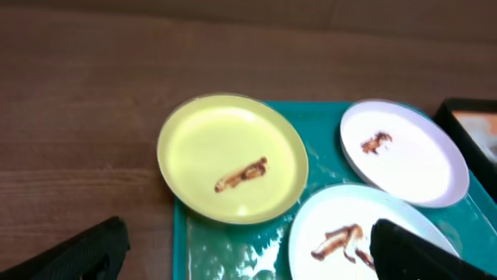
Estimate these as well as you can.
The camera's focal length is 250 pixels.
Looking at this photo, what's the depth of the yellow-green plate at 223,131?
1. 34.6 cm
2. 20.2 cm
1

How far must I translate sideways so my jaws align with the small round white plate at 416,167?
1. 24.3 cm left
2. 24.3 cm right
2

Which way is the yellow-green plate at 223,131 from the gripper, left or right?
1. left
2. right
1

How deep is the small round white plate at 416,167 relative to the fingertips, in the gripper's pointing direction?
1. 37.0 cm
2. 24.0 cm
2

